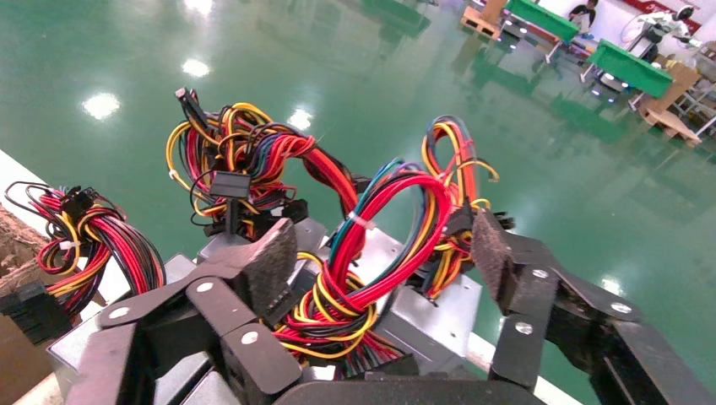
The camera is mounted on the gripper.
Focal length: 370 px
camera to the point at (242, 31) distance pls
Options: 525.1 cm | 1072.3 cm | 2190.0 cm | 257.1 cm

257.1 cm

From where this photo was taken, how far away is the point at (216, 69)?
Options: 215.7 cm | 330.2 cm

215.7 cm

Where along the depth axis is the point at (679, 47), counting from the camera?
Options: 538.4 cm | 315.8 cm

538.4 cm

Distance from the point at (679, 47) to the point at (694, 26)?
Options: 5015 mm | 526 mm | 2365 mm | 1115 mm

526 mm

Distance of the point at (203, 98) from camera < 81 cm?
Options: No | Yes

No

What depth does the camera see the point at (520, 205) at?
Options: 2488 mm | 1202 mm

2488 mm

